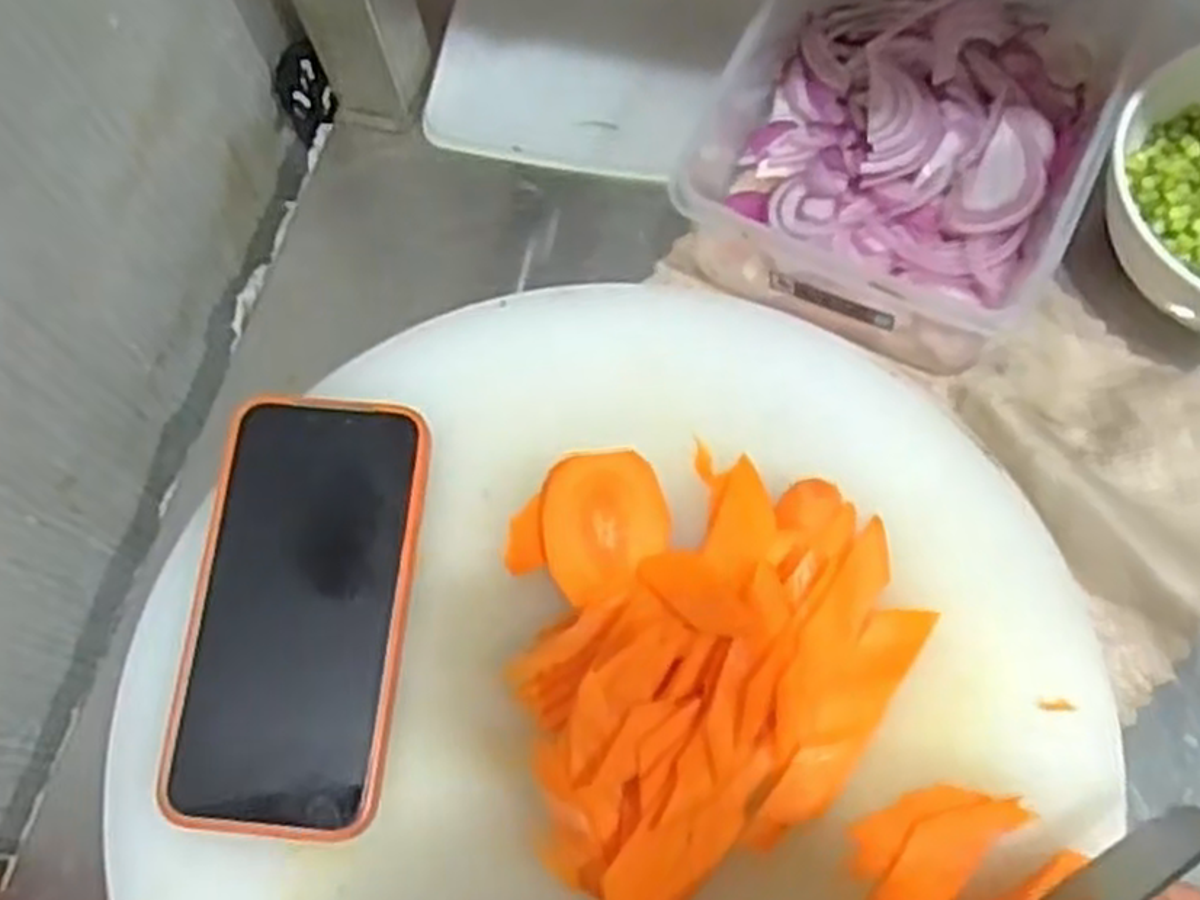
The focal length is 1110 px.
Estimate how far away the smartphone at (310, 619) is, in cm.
42.2
